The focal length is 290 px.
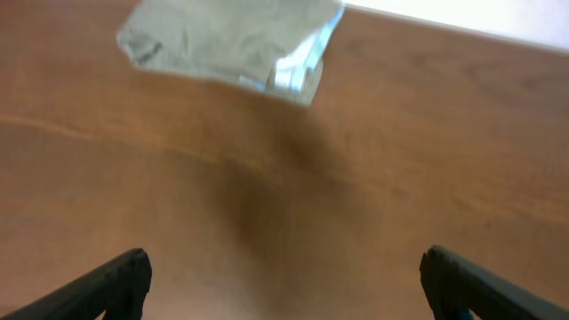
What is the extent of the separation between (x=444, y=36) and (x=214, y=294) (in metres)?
0.551

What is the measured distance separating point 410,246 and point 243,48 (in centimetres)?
34.4

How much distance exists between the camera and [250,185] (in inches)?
14.10

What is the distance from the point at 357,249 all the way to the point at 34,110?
44.5cm

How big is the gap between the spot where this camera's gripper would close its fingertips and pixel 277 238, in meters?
0.246

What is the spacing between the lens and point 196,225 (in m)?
0.331

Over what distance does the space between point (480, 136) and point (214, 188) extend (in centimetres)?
39.0

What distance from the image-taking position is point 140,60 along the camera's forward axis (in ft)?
1.328

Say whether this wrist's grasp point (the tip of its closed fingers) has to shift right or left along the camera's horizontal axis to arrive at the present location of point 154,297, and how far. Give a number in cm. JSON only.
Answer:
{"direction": "left", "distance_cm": 13.6}

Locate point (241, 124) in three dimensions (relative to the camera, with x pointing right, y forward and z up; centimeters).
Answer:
(-6.1, 39.3, 5.0)

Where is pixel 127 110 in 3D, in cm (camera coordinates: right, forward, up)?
(-21.2, 38.3, 6.7)

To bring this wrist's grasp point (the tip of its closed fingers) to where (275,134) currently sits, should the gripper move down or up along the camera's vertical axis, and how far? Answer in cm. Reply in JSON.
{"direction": "up", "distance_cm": 6.9}

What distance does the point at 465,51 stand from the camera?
50.1 cm

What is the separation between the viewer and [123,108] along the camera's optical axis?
0.384 meters

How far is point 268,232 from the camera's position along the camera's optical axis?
33.6 cm

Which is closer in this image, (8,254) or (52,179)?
(8,254)

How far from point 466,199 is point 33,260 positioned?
20.16 inches

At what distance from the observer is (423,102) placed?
44.2cm

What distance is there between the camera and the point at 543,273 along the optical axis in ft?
1.145

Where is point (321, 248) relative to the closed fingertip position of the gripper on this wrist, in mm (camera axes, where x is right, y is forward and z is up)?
(41, 239, -68)

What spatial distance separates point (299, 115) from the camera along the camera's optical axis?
40.9 centimetres

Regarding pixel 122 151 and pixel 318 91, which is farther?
pixel 318 91

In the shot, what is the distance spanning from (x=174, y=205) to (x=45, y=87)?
0.822 feet

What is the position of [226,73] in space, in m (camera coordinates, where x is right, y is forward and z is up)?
(-0.084, 0.402, 0.122)

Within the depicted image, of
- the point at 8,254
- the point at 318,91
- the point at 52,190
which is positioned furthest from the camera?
the point at 318,91

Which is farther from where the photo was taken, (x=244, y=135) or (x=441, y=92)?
(x=441, y=92)

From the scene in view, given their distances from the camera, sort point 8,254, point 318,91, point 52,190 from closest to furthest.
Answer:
1. point 8,254
2. point 52,190
3. point 318,91
